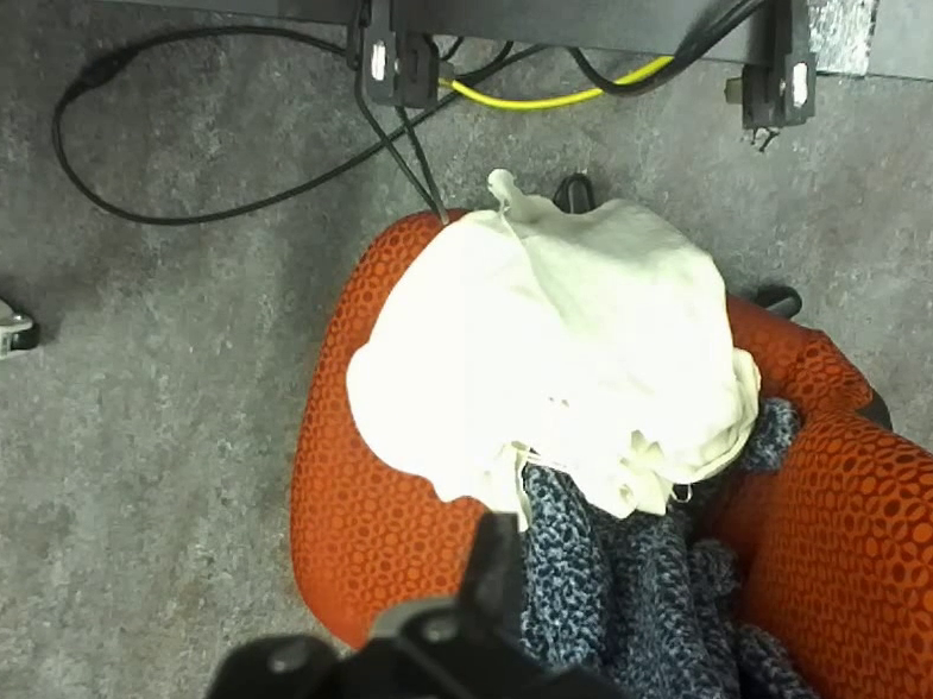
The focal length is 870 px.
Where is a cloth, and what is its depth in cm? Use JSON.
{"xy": [549, 346], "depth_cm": 74.5}
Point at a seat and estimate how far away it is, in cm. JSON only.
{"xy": [856, 530], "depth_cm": 56.8}
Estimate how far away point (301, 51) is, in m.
1.239
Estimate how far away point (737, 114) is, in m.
1.244
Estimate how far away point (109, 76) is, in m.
1.250
